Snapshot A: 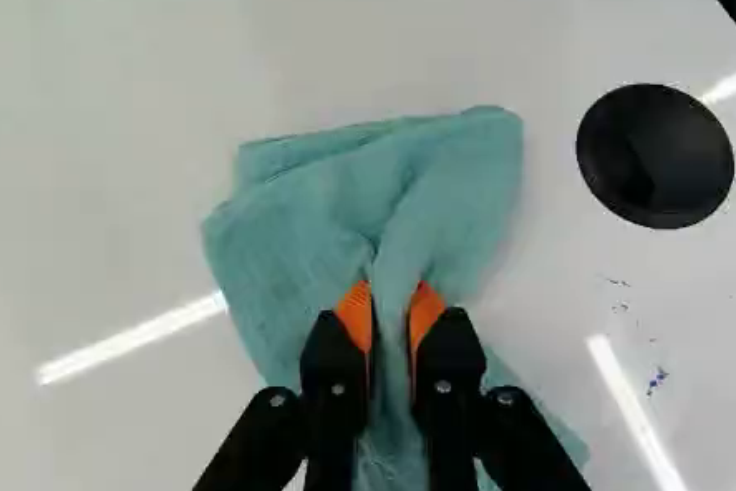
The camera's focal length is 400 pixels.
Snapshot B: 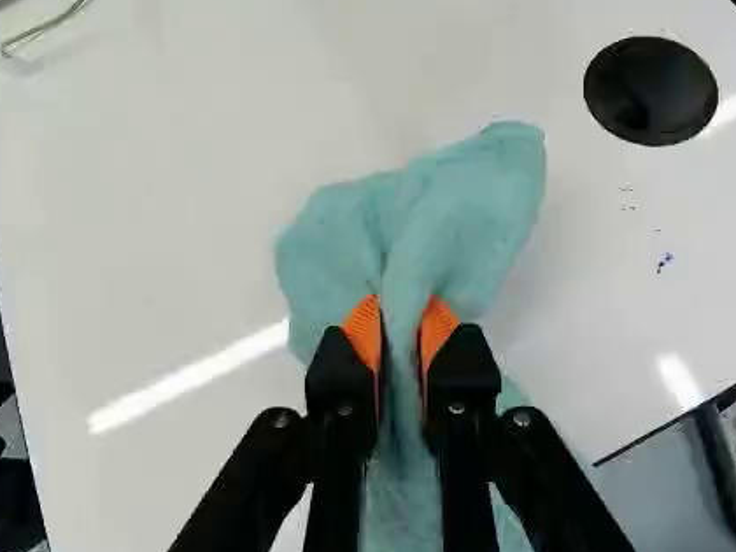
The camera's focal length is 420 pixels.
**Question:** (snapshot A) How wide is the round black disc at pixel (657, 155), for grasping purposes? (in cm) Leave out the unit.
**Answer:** 8.9

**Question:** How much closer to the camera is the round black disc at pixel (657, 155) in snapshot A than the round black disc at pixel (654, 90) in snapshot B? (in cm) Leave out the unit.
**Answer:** 6.6

